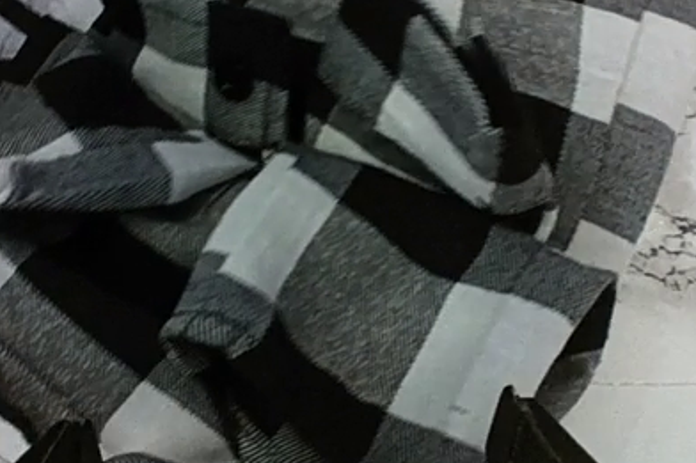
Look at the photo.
Suppose the picture is rotated 270 degrees clockwise. Is the dark button at (231, 77) then in the top or bottom half? Bottom.
Rotating the image by a half turn, which half holds the dark button at (231, 77), right or left? Right.
